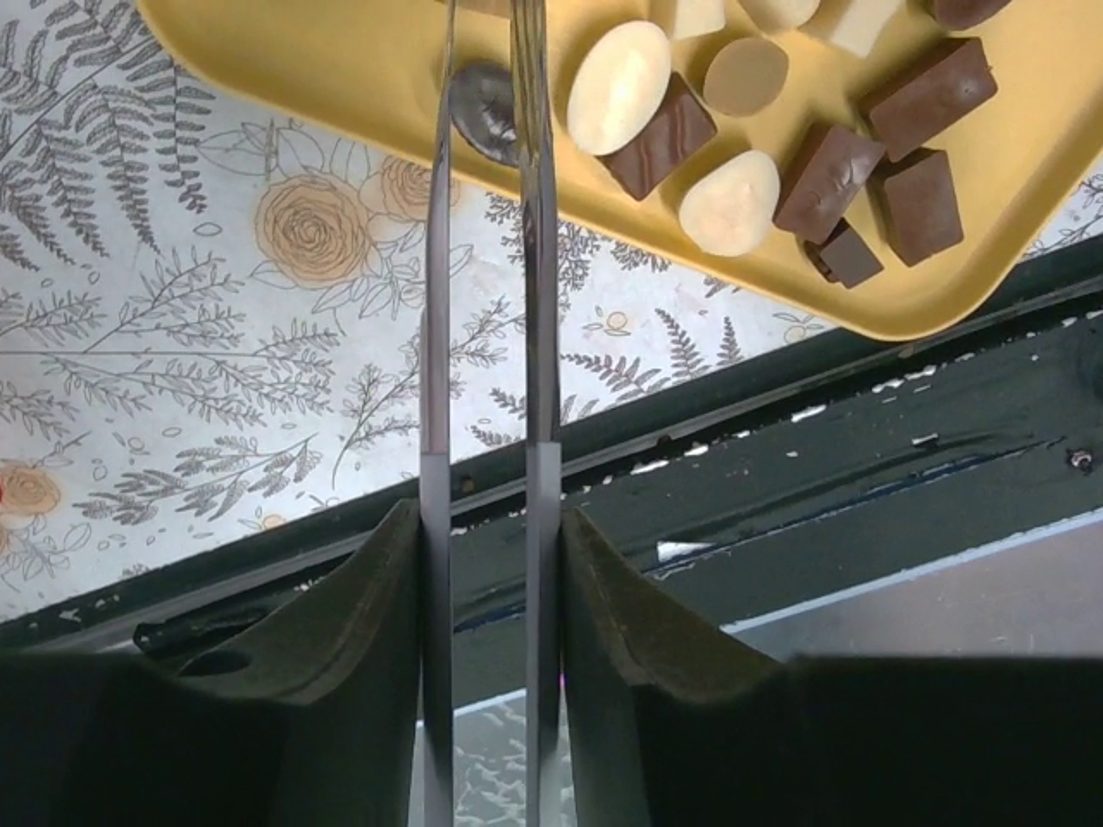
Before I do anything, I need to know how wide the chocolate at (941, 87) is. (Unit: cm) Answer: It measures about 2.3 centimeters.
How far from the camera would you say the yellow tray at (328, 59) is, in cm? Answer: I'd say 22.4 centimeters.
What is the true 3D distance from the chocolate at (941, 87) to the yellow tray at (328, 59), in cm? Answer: Just about 18.9 centimeters.
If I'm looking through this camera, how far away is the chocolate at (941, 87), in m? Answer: The chocolate at (941, 87) sits about 0.227 meters away.
